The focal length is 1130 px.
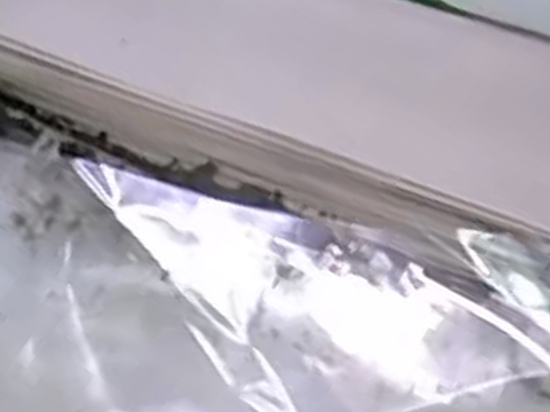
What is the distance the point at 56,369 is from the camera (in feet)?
2.032

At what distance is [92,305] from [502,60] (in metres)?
0.314

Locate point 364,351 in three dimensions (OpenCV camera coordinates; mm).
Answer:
(50, 81, 627)

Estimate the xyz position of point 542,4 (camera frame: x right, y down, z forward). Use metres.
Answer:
(0.188, -0.141, 0.782)

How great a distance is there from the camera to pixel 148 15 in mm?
735

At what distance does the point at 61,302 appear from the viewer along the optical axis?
2.111 feet

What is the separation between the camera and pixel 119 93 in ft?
2.325

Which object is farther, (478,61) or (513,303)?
(478,61)

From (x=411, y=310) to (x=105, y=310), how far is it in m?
0.175

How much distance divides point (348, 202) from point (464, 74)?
0.417 feet

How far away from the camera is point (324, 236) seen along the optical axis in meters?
0.671

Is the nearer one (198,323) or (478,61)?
(198,323)

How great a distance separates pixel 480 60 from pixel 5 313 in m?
0.345

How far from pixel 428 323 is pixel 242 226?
12.0 centimetres

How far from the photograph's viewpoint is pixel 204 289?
626 mm

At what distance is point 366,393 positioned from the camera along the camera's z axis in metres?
0.605

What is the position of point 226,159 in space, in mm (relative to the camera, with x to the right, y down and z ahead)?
(-30, -29, 698)

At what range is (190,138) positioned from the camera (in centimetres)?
70.0

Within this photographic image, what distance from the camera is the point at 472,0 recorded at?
0.794 metres

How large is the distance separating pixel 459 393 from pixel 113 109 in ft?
0.910
